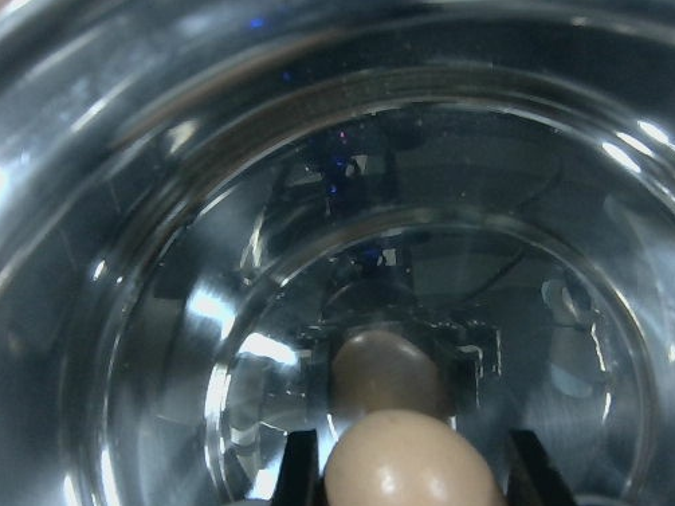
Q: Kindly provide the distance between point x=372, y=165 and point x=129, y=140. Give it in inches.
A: Close to 2.6 inches.
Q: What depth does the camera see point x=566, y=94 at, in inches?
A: It's 6.0 inches away.
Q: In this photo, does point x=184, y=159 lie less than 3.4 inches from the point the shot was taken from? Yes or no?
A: No
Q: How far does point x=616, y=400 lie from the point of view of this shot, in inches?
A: Roughly 7.7 inches.
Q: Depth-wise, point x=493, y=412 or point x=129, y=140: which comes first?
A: Closer: point x=129, y=140
